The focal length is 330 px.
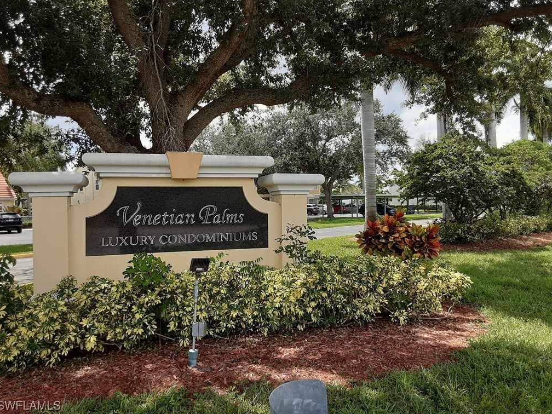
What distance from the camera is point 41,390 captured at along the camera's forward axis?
2831 mm

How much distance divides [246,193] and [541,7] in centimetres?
695

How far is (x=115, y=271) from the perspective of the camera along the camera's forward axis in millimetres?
4803

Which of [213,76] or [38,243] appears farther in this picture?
[213,76]

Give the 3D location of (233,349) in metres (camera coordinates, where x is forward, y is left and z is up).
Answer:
(3.64, 0.48, -1.58)

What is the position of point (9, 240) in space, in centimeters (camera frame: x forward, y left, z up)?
(1949, 1599, -198)

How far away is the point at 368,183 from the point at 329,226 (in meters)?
10.3

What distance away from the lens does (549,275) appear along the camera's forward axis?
22.6 ft

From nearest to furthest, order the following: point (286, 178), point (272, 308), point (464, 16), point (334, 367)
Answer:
1. point (334, 367)
2. point (272, 308)
3. point (286, 178)
4. point (464, 16)

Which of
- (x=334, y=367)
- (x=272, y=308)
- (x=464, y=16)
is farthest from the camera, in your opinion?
(x=464, y=16)

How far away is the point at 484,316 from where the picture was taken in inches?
189

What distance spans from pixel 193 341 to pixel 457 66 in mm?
8829

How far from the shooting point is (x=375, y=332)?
4113 mm

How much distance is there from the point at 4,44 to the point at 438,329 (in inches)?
325

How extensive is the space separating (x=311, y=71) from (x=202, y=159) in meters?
3.67

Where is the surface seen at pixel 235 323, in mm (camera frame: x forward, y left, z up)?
(3944, 487, -1413)

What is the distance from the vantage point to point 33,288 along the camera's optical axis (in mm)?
4415

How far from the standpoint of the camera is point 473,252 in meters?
9.66

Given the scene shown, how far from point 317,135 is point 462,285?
2160 cm

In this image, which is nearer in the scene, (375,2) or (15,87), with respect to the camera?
(15,87)

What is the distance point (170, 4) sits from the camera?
6.05 meters

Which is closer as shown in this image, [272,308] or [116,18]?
[272,308]

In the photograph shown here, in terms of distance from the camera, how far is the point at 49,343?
324cm
